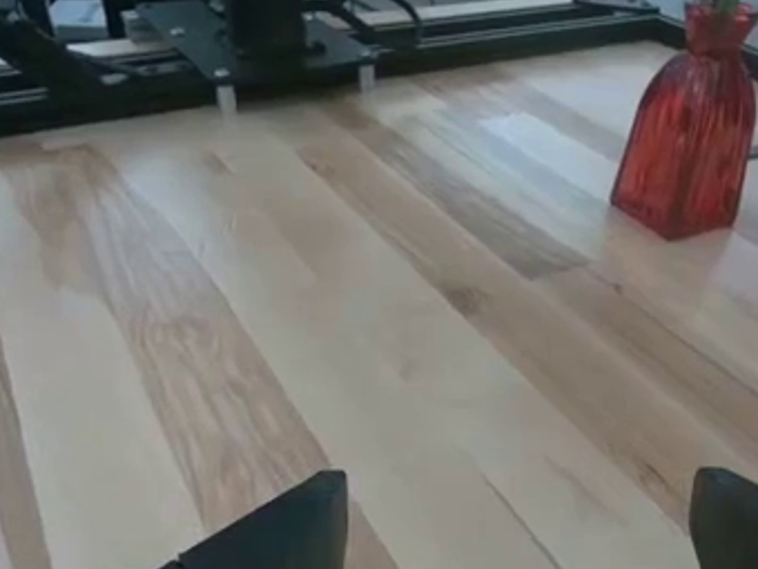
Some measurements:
In the plane at right angles to the fingers, the tool must move to align with the red vase by 10.8 cm right and 3.8 cm up.
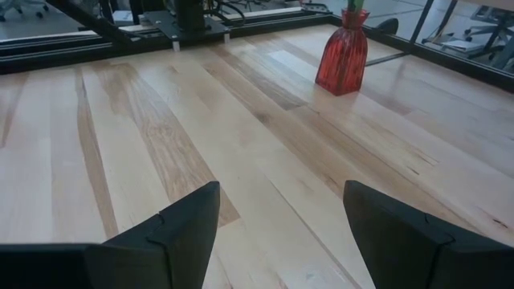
In the plane at right angles to the fingers, the tool must move to align with the red vase by 10.8 cm right and 3.9 cm up.
